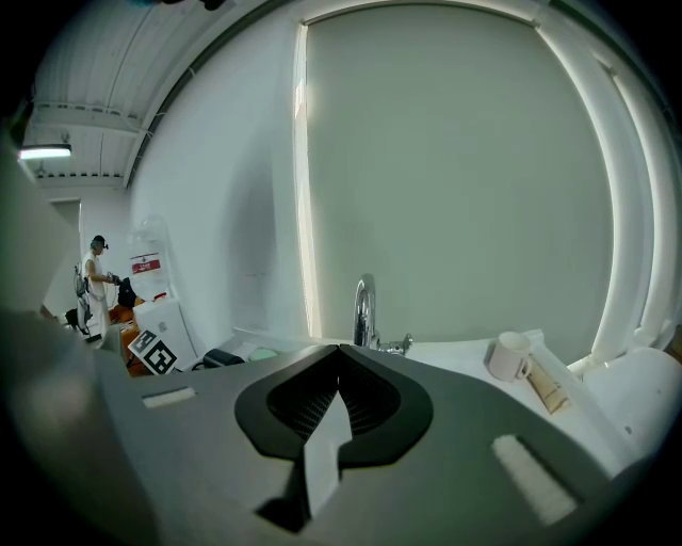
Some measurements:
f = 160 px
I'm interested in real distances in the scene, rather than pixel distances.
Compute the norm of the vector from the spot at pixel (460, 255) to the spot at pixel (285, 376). ~531 millimeters
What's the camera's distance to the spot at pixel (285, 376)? ~64 millimeters
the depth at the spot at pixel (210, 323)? ~619 millimeters
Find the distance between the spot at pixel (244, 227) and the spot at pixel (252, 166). ~196 millimeters
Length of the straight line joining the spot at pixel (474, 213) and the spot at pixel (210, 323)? ~1133 millimeters
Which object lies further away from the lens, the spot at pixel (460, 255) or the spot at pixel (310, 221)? the spot at pixel (310, 221)
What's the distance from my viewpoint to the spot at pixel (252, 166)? ~418 millimeters
